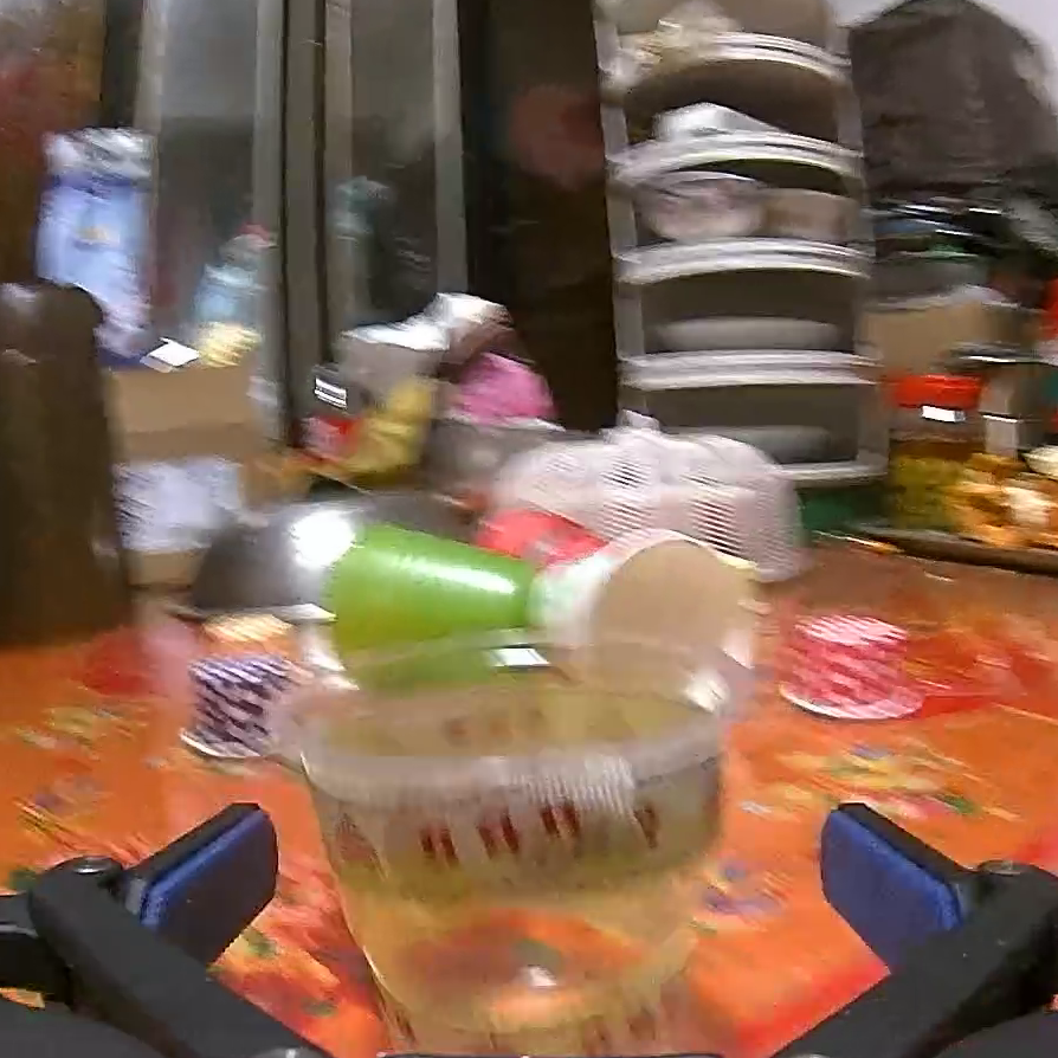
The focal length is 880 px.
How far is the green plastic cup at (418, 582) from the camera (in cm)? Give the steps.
True size: about 8.8 cm
Opposite edges: (324, 599), (525, 563)
Size in pixels = sqrt((525 - 324)^2 + (599 - 563)^2) = 204 px
Distance from the camera = focal length * true size / size in pixels = 880 * 8.8 / 204 = 38.0 cm
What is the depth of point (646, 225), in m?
0.76
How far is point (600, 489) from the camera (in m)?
0.57
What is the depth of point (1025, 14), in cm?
110.1
